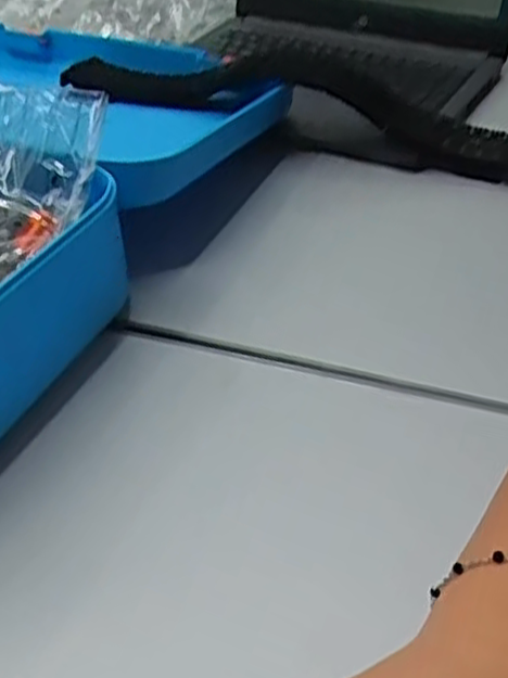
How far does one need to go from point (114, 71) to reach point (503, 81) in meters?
0.385

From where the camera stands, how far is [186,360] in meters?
0.494

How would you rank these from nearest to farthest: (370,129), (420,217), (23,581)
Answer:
(23,581) < (370,129) < (420,217)

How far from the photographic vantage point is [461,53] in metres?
0.762

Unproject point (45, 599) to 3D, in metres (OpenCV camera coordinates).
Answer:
(-0.131, 0.163, 0.472)

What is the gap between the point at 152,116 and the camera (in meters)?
0.659

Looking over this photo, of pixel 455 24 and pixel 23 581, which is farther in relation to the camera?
pixel 455 24

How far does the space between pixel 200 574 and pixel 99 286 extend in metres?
0.200

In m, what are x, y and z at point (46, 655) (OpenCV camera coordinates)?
(-0.127, 0.193, 0.458)

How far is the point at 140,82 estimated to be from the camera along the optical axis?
74.3 centimetres

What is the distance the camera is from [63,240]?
0.480 meters

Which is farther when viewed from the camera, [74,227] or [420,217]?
[420,217]

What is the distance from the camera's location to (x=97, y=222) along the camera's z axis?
48.9cm

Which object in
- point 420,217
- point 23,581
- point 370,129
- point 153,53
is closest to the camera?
point 23,581

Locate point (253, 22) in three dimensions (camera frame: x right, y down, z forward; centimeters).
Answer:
(0.0, -34.0, 85.8)

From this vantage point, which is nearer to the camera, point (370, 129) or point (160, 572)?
point (160, 572)

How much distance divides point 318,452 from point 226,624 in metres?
0.129

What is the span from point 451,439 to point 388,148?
281mm

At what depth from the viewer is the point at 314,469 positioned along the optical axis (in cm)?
49.2

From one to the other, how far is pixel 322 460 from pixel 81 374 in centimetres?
16.8

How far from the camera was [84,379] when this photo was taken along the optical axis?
509mm

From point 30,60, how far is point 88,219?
38.6cm

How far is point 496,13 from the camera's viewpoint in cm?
72.4
